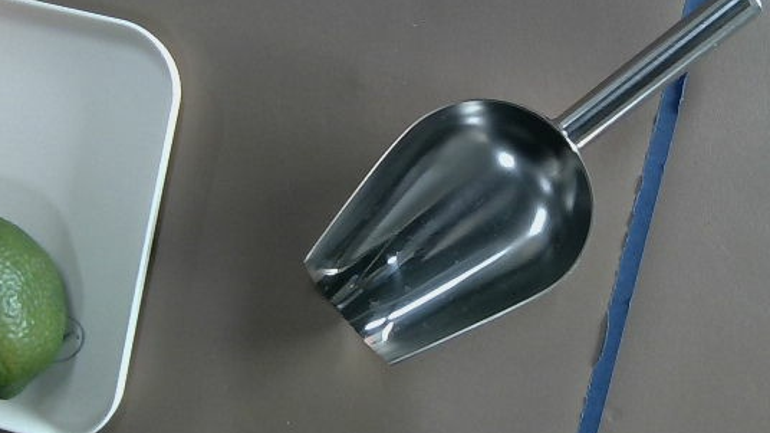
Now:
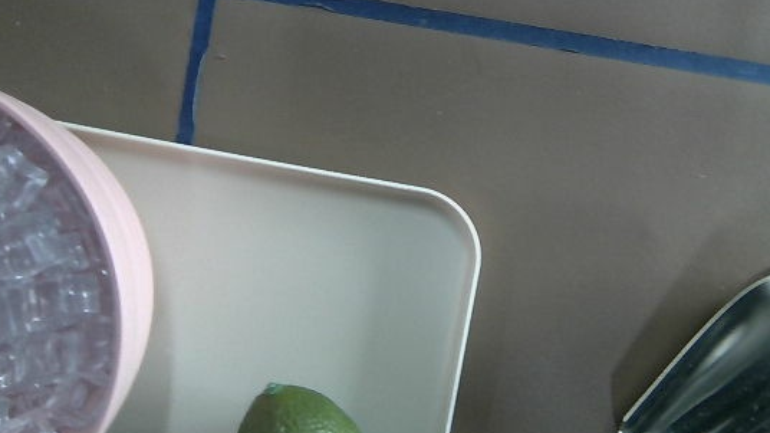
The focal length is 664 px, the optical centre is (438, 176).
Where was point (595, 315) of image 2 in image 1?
[303, 163]
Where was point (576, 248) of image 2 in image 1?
[286, 93]
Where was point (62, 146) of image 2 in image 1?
out of view
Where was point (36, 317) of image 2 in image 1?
out of view
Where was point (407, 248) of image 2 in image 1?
[114, 84]
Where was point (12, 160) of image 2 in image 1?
out of view
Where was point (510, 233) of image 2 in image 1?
[221, 75]
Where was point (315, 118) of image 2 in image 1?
out of view
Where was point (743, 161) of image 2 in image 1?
[455, 10]
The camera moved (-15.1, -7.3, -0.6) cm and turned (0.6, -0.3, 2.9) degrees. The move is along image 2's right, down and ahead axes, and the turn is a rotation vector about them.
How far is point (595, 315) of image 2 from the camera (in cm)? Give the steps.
Same point in image 1: (303, 163)
Lens distortion: small
With the camera's turn undone = (303, 163) rotated by (-0.6, 0.3, -2.9) degrees = (306, 177)
Shift in x = 306 - 595 = -289 px
Pixels from centre = 306 - 438 = -132 px
Depth = (focal length * move right - pixels from centre * move ahead) / shift = (664 * (-15.1) - (-132) * (-0.6)) / (-289) = (-10026.4 - 79.2) / (-289) = -10105.6 / (-289) = 35.0 cm
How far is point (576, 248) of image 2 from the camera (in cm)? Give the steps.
Same point in image 1: (286, 93)
Lens distortion: small
With the camera's turn undone = (286, 93) rotated by (-0.6, 0.3, -2.9) degrees = (286, 108)
Shift in x = 286 - 576 = -290 px
Pixels from centre = 286 - 438 = -152 px
Depth = (focal length * move right - pixels from centre * move ahead) / shift = (664 * (-15.1) - (-152) * (-0.6)) / (-290) = (-10026.4 - 91.2) / (-290) = -10117.6 / (-290) = 34.9 cm
